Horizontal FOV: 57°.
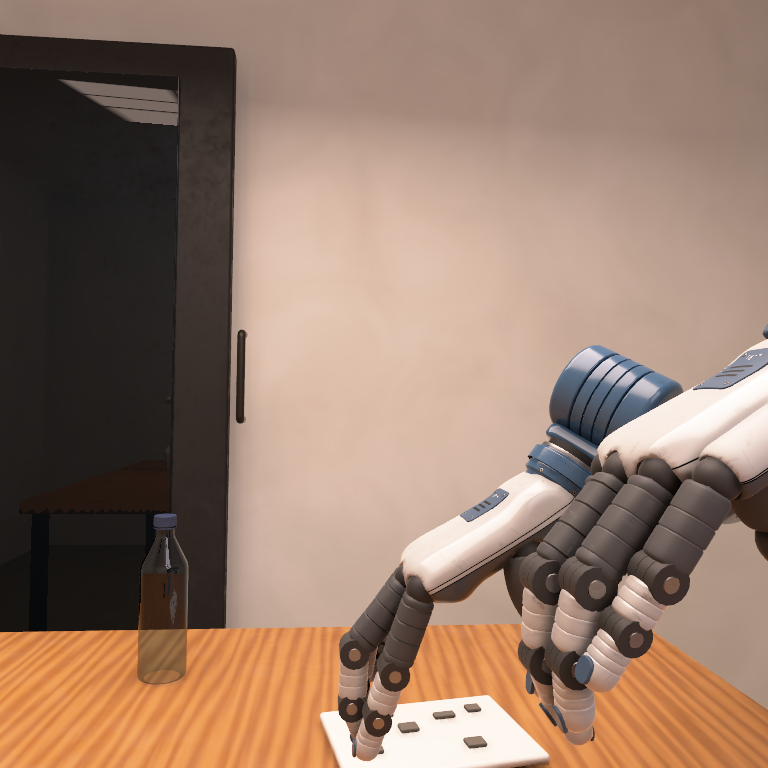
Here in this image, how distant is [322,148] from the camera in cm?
211.6

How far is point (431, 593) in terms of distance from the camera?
0.506 m

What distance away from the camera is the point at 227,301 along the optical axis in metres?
1.960

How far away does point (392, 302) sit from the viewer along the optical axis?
2.122 meters

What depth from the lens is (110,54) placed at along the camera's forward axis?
1.948 metres

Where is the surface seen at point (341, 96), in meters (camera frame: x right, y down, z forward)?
(-0.129, -0.871, 2.125)

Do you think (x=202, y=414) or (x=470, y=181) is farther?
(x=470, y=181)

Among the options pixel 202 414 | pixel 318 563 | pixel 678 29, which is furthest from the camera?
pixel 678 29

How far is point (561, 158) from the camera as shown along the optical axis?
2.183 m

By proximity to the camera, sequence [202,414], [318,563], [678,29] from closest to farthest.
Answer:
[202,414], [318,563], [678,29]

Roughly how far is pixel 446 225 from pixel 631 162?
24.67 inches

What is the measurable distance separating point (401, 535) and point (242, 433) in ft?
1.850

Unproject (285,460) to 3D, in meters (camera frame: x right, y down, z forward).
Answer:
(-0.292, 0.227, 2.080)

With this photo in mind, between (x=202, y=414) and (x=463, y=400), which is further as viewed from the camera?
(x=463, y=400)

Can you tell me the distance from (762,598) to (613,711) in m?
1.637

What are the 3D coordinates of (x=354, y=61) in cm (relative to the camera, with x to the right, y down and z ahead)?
(-9.0, -98.0, 213.2)

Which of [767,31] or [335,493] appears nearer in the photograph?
[335,493]

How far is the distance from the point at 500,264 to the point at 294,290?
2.083 feet

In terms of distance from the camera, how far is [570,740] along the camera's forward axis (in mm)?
536

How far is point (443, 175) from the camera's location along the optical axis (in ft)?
7.045

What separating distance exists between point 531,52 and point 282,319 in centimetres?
113.8

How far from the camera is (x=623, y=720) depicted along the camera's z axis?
0.844 m

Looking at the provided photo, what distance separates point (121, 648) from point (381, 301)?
129.9 cm
